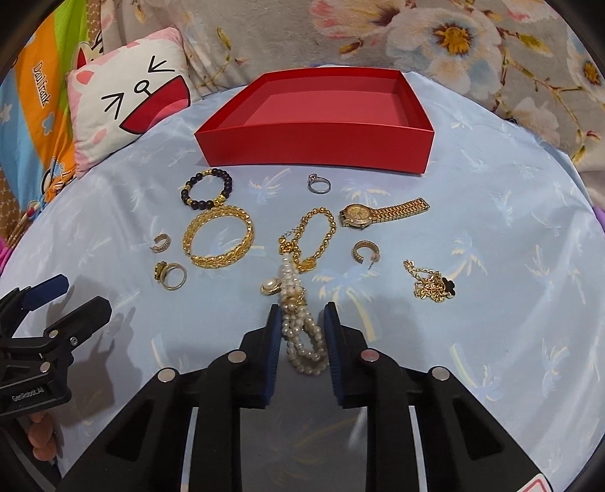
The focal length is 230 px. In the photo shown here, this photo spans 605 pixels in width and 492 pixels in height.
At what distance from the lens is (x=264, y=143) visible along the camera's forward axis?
209 millimetres

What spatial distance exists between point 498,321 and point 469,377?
4.6 centimetres

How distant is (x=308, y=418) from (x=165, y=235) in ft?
0.58

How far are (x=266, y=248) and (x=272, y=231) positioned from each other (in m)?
0.02

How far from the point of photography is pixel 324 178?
0.21 m

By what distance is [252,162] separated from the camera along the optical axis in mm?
233

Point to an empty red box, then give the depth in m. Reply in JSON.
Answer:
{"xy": [325, 148], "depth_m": 0.201}

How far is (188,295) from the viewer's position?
14.1cm

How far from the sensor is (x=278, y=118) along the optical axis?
29.7 centimetres

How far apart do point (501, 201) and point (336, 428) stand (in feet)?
0.83

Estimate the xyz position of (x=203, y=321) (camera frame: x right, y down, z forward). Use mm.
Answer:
(-61, 41, 129)

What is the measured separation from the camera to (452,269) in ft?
0.46

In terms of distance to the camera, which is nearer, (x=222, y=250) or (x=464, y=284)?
(x=464, y=284)

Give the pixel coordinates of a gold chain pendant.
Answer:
(433, 284)

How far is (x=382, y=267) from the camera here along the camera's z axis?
14.6 cm

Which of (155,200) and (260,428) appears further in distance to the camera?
(155,200)

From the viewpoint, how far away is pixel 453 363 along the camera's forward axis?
0.10 meters

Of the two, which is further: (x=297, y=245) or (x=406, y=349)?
(x=297, y=245)

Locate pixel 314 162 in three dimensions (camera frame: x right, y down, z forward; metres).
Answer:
(0.010, -0.091, 0.219)
